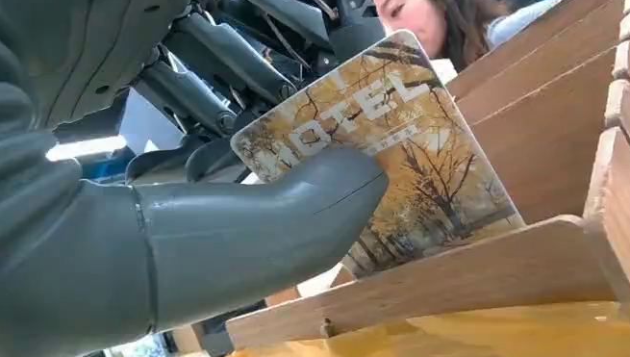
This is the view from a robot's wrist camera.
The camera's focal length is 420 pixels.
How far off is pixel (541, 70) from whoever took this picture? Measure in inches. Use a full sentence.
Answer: From the viewpoint of this photo, pixel (541, 70) is 6.8 inches away.
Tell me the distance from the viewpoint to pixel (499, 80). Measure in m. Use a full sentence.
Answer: The distance from the camera to pixel (499, 80) is 0.187 meters.
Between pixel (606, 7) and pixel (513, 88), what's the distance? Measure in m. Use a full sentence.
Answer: The vector from pixel (606, 7) to pixel (513, 88) has a length of 0.046 meters.
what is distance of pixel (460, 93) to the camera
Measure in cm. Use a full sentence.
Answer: Pixel (460, 93) has a depth from the camera of 20.2 centimeters.
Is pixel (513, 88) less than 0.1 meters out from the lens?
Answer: no
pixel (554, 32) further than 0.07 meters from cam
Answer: yes
